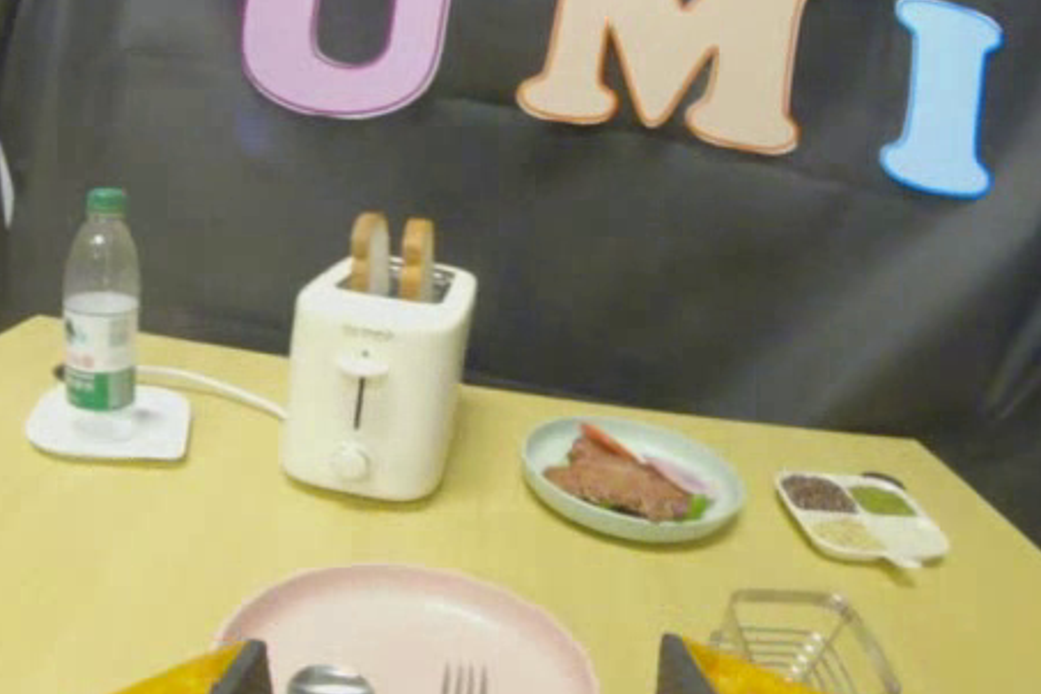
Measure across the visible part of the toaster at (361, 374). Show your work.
True span ~ 12.1 cm
Opposite edges: (290, 363), (458, 390)
Span in the image = sqrt((458 - 290)**2 + (390 - 363)**2) = 170 px
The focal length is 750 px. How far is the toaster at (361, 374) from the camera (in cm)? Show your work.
Depth = focal length * true span / span in the image = 750 * 12.1 / 170 = 53.4 cm
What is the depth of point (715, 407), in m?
0.939
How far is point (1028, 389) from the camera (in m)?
0.862
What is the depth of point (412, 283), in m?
0.578
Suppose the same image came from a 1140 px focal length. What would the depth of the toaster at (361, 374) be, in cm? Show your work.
Depth = focal length * true span / span in the image = 1140 * 12.1 / 170 = 81.1 cm
